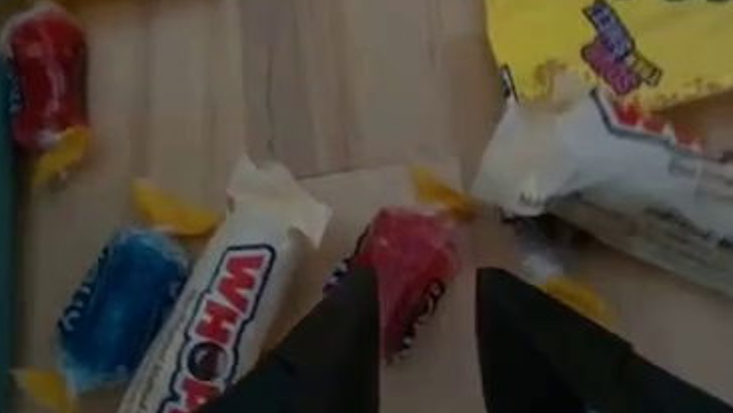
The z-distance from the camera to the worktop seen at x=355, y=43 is 14.2cm.
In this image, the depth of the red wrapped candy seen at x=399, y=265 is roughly 12.0cm.
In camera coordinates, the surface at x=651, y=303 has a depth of 11.6cm.
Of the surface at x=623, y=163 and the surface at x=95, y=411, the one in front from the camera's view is the surface at x=623, y=163.
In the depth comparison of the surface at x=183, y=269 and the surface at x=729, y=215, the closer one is the surface at x=729, y=215.
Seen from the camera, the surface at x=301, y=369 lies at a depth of 7.1cm.
